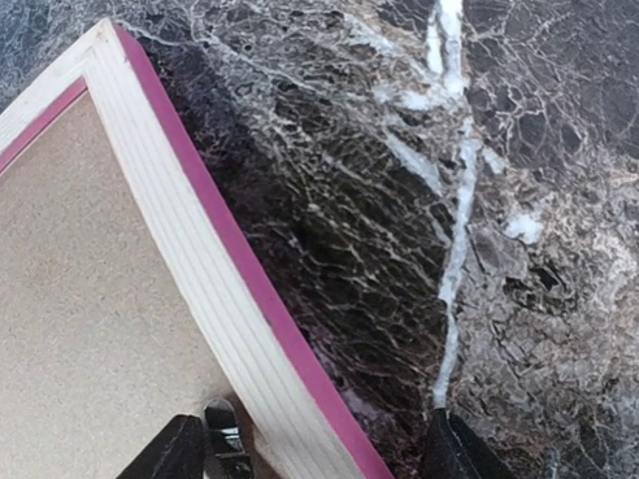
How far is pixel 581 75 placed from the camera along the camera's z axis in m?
0.100

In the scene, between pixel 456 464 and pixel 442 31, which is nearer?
pixel 456 464

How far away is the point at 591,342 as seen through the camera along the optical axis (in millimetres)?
94

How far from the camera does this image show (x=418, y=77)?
109 mm

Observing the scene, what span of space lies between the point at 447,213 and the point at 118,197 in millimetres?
88

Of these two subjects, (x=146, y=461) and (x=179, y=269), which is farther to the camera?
(x=179, y=269)

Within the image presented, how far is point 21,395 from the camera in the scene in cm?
12.1

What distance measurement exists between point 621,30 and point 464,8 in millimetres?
48

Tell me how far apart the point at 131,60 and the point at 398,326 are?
102mm

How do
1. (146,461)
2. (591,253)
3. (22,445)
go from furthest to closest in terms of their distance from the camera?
1. (22,445)
2. (591,253)
3. (146,461)

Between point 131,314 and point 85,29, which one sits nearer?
point 131,314

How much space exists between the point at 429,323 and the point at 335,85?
0.066m

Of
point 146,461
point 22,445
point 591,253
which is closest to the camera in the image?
point 146,461

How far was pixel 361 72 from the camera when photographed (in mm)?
112

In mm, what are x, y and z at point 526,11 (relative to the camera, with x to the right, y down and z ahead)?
(59, -63, 104)

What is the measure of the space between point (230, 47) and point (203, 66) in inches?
0.39

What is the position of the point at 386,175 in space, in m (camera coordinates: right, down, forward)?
(0.017, -0.016, 0.108)

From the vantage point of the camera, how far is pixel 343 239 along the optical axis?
0.358ft

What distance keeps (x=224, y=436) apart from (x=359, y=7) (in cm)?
12.2

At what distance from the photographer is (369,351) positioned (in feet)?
0.345

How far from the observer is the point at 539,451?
0.308ft

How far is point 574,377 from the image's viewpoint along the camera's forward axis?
9.4cm

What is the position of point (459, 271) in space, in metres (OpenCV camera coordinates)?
(0.033, 0.008, 0.103)
